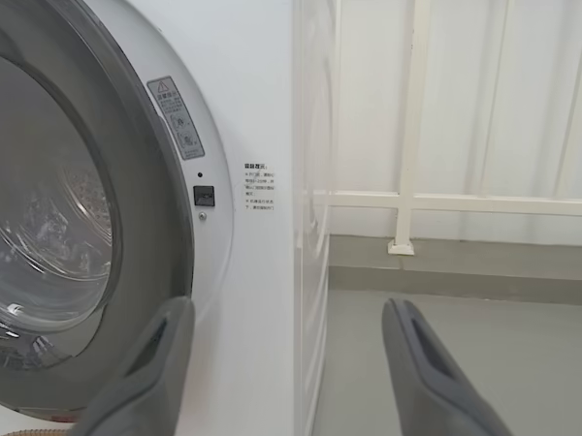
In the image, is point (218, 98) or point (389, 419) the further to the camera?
point (389, 419)

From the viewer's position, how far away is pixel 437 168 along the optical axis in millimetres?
1474

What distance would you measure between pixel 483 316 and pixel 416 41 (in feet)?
2.413

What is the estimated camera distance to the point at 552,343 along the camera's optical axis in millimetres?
1099

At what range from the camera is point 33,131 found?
53.0 cm

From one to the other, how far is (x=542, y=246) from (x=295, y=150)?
1298mm

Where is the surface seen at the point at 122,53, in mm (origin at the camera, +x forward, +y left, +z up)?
(425, 147, 142)

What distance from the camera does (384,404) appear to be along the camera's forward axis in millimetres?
900

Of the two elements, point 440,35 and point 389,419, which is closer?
point 389,419

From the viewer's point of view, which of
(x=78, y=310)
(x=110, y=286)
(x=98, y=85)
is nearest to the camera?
(x=98, y=85)

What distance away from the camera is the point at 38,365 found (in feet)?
1.813

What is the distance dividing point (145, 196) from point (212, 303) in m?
0.157

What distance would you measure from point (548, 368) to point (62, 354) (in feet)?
3.154

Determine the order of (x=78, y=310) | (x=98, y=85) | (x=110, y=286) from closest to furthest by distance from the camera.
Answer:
(x=98, y=85)
(x=110, y=286)
(x=78, y=310)

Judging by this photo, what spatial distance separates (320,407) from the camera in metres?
0.886

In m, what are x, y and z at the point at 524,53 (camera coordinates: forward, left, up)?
(1.352, -0.624, 0.438)

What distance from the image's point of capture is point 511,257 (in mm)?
1417

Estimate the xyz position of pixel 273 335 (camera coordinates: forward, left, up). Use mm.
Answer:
(532, 21, -134)

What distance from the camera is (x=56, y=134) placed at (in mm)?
522

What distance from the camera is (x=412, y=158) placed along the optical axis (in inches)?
55.17

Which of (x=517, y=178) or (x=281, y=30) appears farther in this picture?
(x=517, y=178)

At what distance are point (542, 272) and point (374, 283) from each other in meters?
0.454

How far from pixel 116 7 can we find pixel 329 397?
2.468 feet
